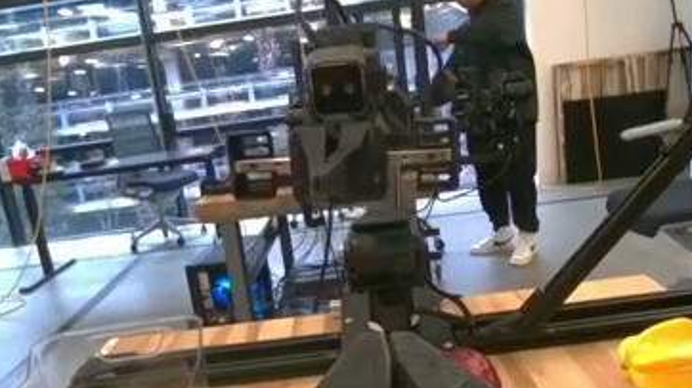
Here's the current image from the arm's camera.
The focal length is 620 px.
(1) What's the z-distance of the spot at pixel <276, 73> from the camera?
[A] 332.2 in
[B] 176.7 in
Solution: B
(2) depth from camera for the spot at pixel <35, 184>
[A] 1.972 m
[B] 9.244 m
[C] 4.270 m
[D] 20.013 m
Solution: C
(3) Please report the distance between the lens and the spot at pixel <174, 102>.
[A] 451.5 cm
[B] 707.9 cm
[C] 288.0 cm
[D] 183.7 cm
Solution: A
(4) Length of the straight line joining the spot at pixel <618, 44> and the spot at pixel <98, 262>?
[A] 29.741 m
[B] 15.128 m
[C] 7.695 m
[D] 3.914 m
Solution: D
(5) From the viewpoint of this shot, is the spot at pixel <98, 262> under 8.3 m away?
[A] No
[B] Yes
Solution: B
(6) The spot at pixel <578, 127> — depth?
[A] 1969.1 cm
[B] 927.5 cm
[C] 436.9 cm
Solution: C
